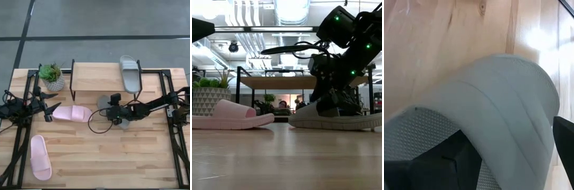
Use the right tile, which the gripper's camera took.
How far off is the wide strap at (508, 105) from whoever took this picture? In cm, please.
12.6 cm.
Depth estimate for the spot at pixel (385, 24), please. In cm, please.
12.2 cm.
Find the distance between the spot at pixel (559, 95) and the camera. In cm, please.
23.8 cm.
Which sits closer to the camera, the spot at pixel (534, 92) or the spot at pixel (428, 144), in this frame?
The spot at pixel (428, 144).
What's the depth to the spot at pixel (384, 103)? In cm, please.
11.8 cm.
